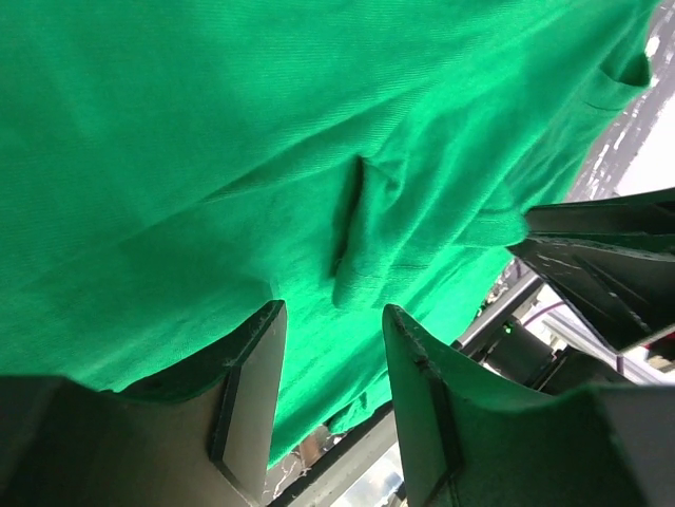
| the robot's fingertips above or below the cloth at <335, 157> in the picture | below |
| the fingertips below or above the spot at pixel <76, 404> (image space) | above |
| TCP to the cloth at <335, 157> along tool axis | 0.7 in |
